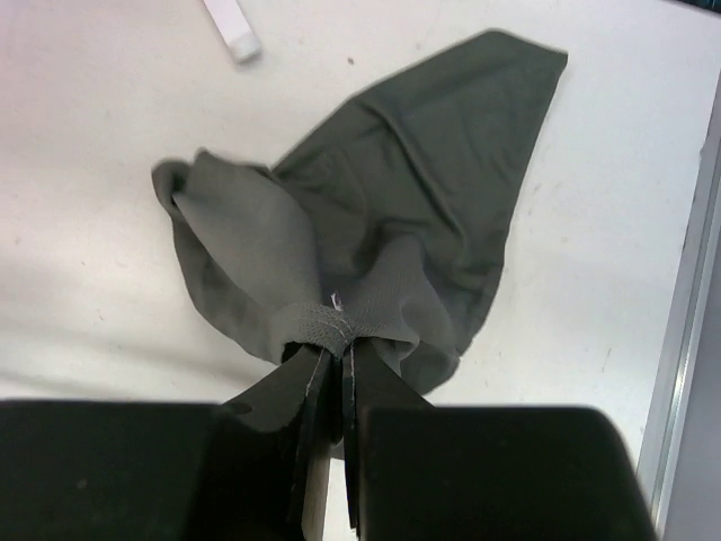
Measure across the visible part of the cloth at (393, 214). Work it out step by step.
True size ≈ 28.8 cm
Endpoints: (348, 101), (455, 369)
Size in the image = √((455 - 348)² + (369 - 101)²) = 289 px
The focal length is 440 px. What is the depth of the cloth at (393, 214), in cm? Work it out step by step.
Depth = focal length · true size / size in the image = 440 · 28.8 / 289 = 43.8 cm
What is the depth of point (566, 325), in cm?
44.2
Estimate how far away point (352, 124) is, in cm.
44.5
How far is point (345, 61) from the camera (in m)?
0.458
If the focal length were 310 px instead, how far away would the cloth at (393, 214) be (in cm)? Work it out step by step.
Depth = focal length · true size / size in the image = 310 · 28.8 / 289 = 30.9 cm
